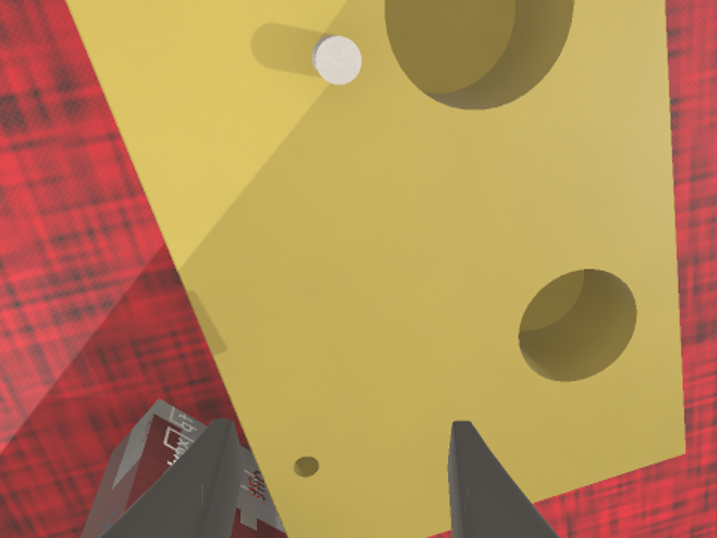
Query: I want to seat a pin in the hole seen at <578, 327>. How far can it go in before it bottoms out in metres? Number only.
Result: 0.034
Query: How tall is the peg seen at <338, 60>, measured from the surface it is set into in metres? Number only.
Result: 0.013
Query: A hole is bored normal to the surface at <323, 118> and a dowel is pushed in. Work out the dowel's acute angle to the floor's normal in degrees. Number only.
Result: 0
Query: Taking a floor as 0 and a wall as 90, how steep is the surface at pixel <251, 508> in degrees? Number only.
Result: 90
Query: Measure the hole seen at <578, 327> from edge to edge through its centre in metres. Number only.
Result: 0.037
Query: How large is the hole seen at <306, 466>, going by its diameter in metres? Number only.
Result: 0.008
